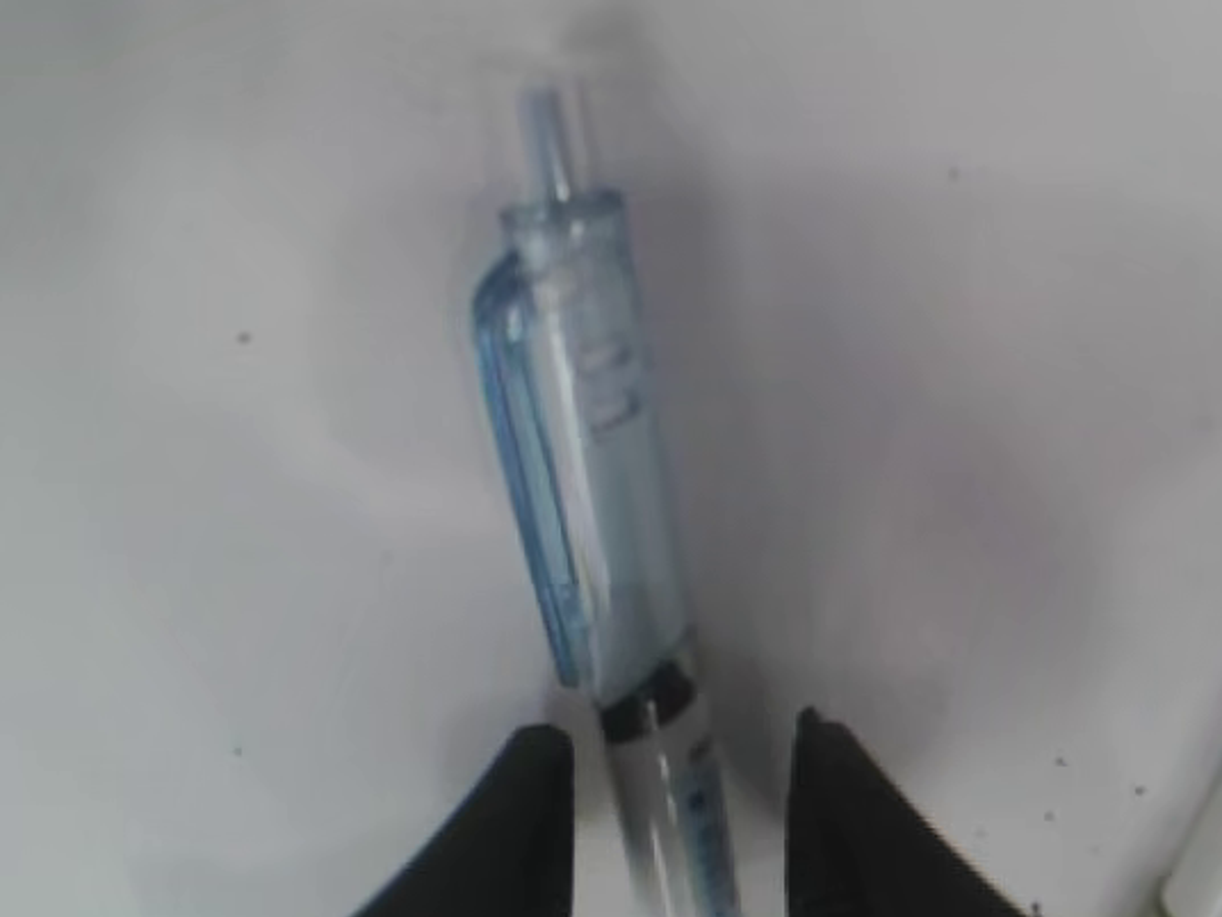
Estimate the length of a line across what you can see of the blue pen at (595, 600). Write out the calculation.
Actual span: about 1.4 cm
Endpoints: (540, 610), (682, 585)
Span in pixels = sqrt((682 - 540)^2 + (610 - 585)^2) = 144 px
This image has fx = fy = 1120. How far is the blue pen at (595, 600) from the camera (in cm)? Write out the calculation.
Depth = focal length * actual span / span in pixels = 1120 * 1.4 / 144 = 10.9 cm
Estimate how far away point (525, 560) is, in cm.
11.3
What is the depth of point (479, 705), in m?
0.12
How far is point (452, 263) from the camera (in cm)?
10.3
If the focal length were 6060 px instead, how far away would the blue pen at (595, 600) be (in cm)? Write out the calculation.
Depth = focal length * actual span / span in pixels = 6060 * 1.4 / 144 = 58.9 cm
